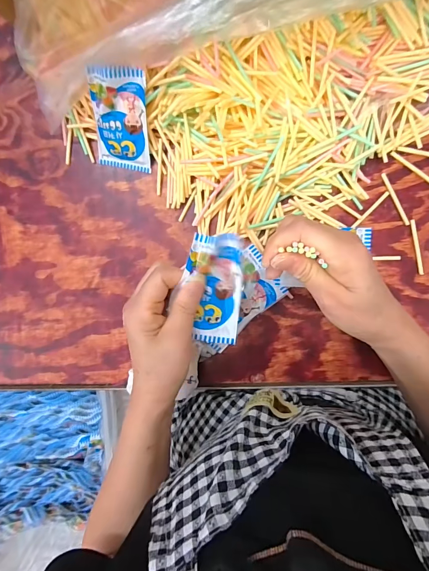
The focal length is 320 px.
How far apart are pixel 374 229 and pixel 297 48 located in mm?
202

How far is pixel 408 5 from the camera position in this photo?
1.012ft

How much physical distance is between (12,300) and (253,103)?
15.07 inches

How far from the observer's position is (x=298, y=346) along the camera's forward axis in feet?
1.248

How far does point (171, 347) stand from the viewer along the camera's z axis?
0.883 feet

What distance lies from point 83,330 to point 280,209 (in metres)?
0.287

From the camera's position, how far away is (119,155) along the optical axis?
380 mm

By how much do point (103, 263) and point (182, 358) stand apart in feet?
0.640

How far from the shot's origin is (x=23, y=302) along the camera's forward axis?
1.394ft

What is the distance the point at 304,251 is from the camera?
0.236 m

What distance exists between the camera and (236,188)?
0.358 meters

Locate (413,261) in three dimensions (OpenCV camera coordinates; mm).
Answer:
(217, -26, 354)

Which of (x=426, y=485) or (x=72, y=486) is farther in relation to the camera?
(x=72, y=486)

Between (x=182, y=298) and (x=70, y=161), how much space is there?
0.837ft

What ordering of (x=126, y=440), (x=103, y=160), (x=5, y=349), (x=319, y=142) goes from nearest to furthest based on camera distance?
1. (x=126, y=440)
2. (x=319, y=142)
3. (x=103, y=160)
4. (x=5, y=349)

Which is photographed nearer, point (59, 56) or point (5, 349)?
point (59, 56)

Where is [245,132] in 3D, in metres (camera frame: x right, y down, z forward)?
(0.033, -0.161, 0.338)

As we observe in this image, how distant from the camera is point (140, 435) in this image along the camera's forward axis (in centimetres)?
29.8

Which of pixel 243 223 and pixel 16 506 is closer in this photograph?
pixel 243 223

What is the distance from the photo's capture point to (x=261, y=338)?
38.5 centimetres

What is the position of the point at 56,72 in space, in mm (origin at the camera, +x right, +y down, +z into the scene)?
(-164, -223, 338)

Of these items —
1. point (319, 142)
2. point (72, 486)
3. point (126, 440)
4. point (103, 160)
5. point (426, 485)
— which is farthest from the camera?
point (72, 486)

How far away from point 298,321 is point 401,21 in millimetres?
318
